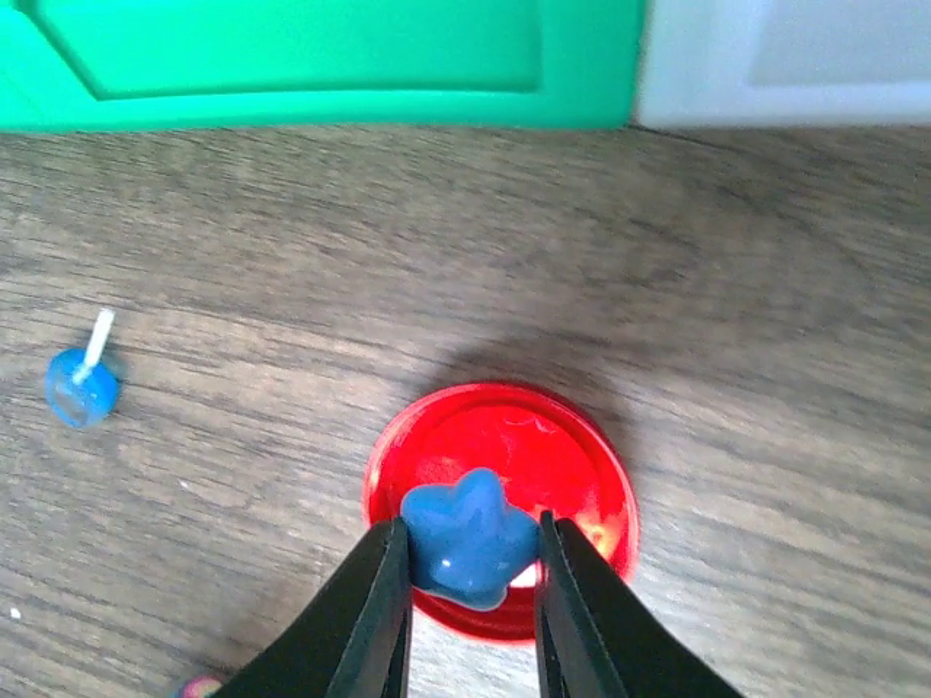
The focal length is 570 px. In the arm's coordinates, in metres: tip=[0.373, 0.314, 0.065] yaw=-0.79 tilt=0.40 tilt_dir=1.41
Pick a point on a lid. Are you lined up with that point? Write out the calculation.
Lid: pixel (554, 461)
Spot straight below the gripper: (472, 553)
Error right in the picture ≈ 0.009 m
Error up in the picture ≈ 0.002 m
Picture right, in the arm's axes = (cos(yaw), sin(yaw)) = (cos(-0.79), sin(-0.79)) = (0.704, -0.710)
Picture up, in the arm's axes = (-sin(yaw), cos(yaw)) = (0.710, 0.704)
Move = error right × picture right + error up × picture up = 0.009 × (0.704, -0.710) + 0.002 × (0.710, 0.704) = (0.008, -0.005) m
Goal = tip + move = (0.373, 0.314) + (0.008, -0.005) = (0.381, 0.309) m
Length of the move = √(0.008² + (-0.005)²) = 0.009 m
Lined up (within 0.02 m)? 0.009 < 0.02, so yes
